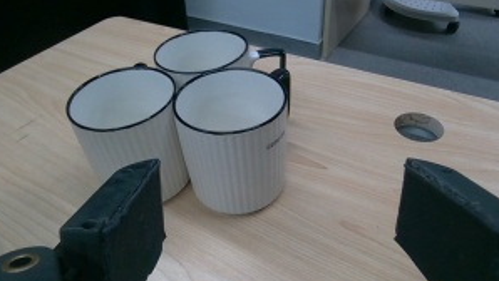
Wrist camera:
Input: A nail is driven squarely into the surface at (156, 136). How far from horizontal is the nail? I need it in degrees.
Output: 1
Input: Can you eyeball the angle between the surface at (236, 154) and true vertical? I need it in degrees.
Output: 1
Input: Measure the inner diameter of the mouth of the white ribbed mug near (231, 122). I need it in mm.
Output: 81
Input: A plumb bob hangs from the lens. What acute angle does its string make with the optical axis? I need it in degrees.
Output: 49
